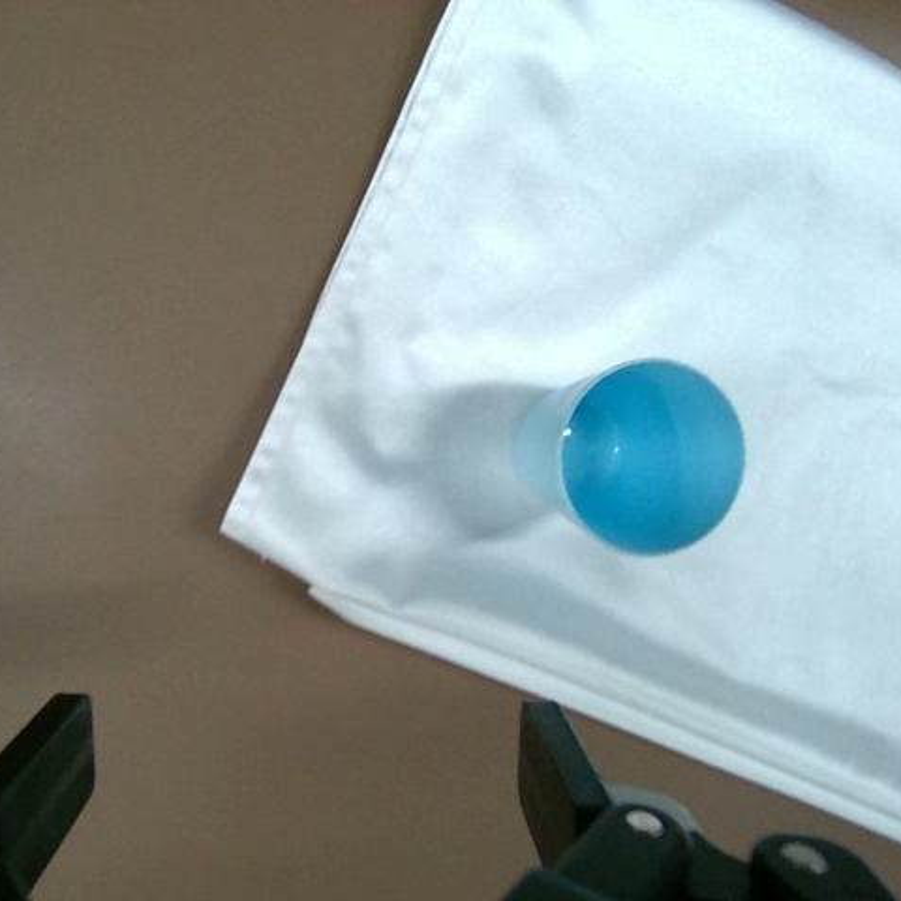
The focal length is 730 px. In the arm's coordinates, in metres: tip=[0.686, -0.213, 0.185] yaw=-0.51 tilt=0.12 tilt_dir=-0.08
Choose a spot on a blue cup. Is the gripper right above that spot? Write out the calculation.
Blue cup: at (633, 449)
Spot straight below the gripper: (292, 573)
Offset right in the picture ~ 0.163 m
Offset up in the picture ~ 0.055 m
Picture right, in the arm's axes = (cos(yaw), sin(yaw)) = (cos(-0.51), sin(-0.51)) = (0.873, -0.488)
Picture up, in the arm's axes = (-sin(yaw), cos(yaw)) = (0.488, 0.873)
Move = offset right * picture right + offset up * picture up = 0.163 * (0.873, -0.488) + 0.055 * (0.488, 0.873) = (0.169, -0.032) m
Target = tip + move = (0.686, -0.213) + (0.169, -0.032) = (0.855, -0.245) m
Length of the move = sqrt(0.169**2 + (-0.032)**2) = 0.172 m
Lined up (within 0.02 m)? 0.172 >= 0.02, so no
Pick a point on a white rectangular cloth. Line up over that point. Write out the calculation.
White rectangular cloth: at (699, 183)
Spot straight below the gripper: (292, 573)
Offset right in the picture ~ 0.205 m
Offset up in the picture ~ 0.185 m
Picture right, in the arm's axes = (cos(yaw), sin(yaw)) = (cos(-0.51), sin(-0.51)) = (0.873, -0.488)
Picture up, in the arm's axes = (-sin(yaw), cos(yaw)) = (0.488, 0.873)
Move = offset right * picture right + offset up * picture up = 0.205 * (0.873, -0.488) + 0.185 * (0.488, 0.873) = (0.269, 0.061) m
Target = tip + move = (0.686, -0.213) + (0.269, 0.061) = (0.955, -0.152) m
Length of the move = sqrt(0.269**2 + 0.061**2) = 0.276 m
Lined up before the move (within 0.02 m)? 0.276 >= 0.02, so no
